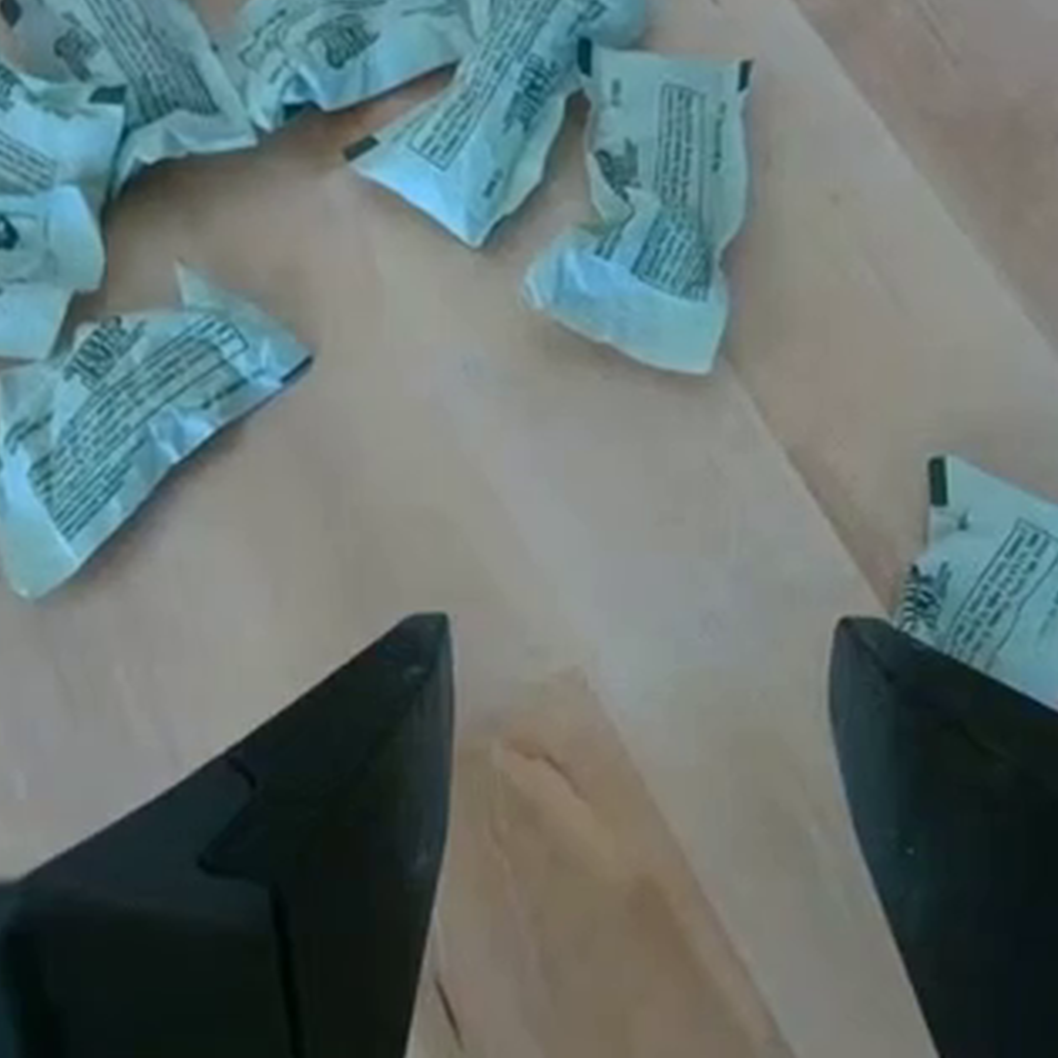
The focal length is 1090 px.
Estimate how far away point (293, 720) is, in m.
0.081
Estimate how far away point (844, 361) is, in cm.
17.1
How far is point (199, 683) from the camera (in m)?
0.159
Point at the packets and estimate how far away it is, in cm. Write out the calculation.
Location: (95, 421)
Edge pixels: (57, 354), (166, 477)
Apparent size = √((166 − 57)² + (477 − 354)²) = 164 px
Physical size ≈ 2.6 cm
Depth = focal length × physical size / apparent size = 1090 × 2.6 / 164 = 17.3 cm
